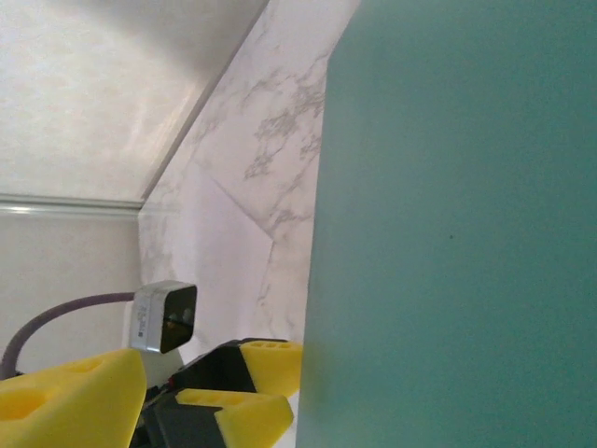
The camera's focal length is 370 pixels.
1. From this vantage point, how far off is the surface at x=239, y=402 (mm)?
~191 mm.
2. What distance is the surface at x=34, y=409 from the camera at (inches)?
~2.8 in.
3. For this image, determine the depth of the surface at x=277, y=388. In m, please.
~0.277 m.
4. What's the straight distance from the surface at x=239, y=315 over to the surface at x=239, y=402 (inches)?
~10.4 in.
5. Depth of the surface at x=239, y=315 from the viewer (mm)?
~450 mm.
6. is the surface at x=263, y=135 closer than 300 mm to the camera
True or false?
False.
